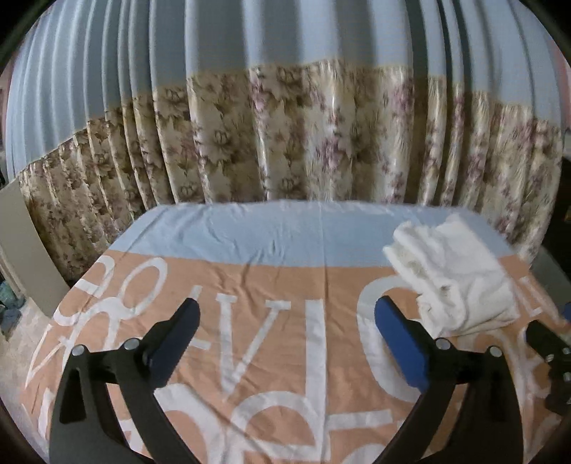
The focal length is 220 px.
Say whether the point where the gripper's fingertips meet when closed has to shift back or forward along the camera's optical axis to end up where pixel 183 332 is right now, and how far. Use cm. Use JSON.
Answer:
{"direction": "back", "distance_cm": 4.3}

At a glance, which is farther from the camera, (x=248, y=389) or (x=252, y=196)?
(x=252, y=196)

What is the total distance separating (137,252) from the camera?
0.412 metres

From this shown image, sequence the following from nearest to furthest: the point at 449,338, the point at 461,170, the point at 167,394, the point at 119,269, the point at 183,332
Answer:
the point at 183,332, the point at 167,394, the point at 449,338, the point at 119,269, the point at 461,170

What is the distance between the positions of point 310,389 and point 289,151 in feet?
2.267

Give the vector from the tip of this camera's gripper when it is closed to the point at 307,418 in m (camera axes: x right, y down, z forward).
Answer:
(0.021, 0.147, 0.029)

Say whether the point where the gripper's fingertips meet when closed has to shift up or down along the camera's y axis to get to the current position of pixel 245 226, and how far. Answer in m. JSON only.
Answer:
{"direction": "up", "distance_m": 0.052}

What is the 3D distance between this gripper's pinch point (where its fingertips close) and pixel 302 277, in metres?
0.213

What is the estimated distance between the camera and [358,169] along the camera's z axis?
0.715 metres

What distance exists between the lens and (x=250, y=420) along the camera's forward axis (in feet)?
0.527

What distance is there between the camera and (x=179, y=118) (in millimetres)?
660

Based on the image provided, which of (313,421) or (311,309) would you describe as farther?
(311,309)

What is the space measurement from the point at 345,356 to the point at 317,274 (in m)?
0.145

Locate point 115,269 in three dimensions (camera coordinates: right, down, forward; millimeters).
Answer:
(-365, 75, 362)

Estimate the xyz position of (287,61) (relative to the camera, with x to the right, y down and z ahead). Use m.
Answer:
(0.003, -0.550, 0.539)

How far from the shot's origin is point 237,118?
688 mm

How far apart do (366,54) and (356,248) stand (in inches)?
23.82

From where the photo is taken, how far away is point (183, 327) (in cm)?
8.9

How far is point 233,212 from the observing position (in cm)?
53.4

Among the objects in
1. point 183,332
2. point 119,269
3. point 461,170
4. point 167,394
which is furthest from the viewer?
point 461,170

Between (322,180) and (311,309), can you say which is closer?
(311,309)

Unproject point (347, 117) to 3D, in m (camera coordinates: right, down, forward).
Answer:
(0.179, -0.339, 0.558)

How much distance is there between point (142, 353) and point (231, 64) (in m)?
0.788

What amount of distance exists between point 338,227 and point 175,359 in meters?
0.411

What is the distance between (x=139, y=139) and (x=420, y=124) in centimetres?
101.1

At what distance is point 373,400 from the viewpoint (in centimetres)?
16.9

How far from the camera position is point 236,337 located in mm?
254
